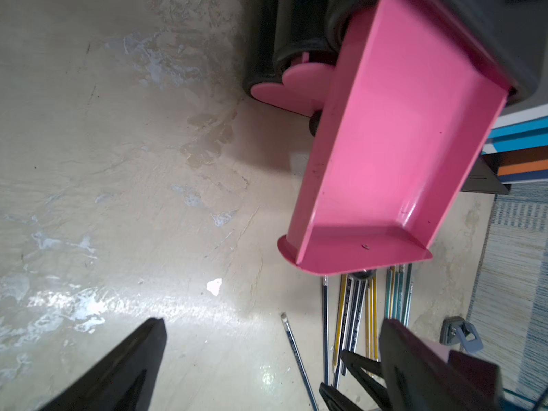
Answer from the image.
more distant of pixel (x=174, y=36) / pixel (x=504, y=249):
pixel (x=504, y=249)
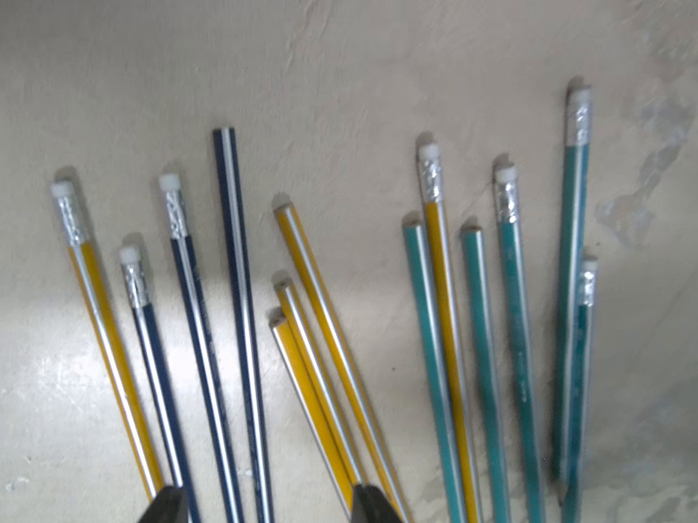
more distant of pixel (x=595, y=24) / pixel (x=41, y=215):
pixel (x=595, y=24)
